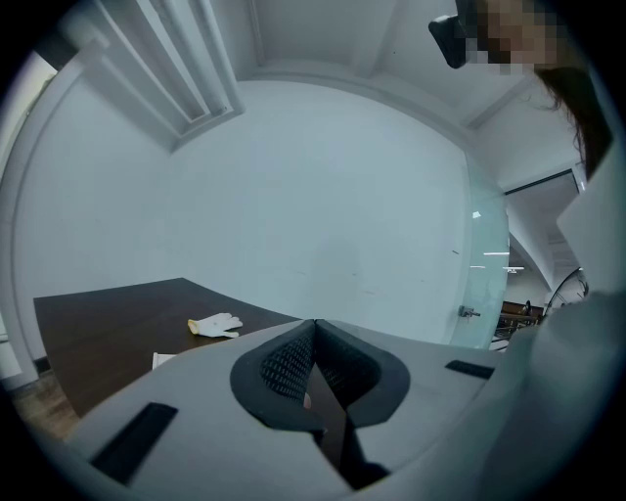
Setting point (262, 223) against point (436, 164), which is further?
point (436, 164)

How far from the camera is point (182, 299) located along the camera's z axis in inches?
20.84

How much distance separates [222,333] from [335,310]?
1.918ft

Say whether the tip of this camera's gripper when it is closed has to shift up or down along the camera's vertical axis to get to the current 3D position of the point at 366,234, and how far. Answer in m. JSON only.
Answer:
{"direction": "up", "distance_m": 0.143}

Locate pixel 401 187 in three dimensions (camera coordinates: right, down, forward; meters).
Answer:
(0.601, -0.428, 0.890)

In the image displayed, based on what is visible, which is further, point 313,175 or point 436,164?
point 436,164

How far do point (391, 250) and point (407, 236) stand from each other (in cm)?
15.9

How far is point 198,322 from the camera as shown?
1.368 feet

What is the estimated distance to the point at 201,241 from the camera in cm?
79.3

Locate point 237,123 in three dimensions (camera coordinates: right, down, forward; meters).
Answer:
(-0.594, -0.969, 0.857)

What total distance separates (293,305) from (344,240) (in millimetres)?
473

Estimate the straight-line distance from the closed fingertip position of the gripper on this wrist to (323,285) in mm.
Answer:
722

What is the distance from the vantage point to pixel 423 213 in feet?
2.923

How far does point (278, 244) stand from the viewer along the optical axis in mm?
817

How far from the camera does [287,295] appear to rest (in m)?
0.800

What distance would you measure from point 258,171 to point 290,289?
0.748m

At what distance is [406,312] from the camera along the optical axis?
846 millimetres

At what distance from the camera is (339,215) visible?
846mm

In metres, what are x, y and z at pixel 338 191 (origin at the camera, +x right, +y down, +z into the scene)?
(0.149, -0.353, 0.856)

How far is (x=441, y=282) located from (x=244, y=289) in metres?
1.343

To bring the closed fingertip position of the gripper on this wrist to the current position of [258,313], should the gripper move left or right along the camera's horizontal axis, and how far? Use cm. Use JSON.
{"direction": "left", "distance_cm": 29.0}

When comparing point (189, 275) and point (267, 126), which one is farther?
point (267, 126)

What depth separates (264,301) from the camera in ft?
2.597

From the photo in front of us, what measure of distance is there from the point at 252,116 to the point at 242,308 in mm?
1350

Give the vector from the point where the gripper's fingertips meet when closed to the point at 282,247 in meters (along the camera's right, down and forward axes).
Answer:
(-0.188, -0.066, 0.707)
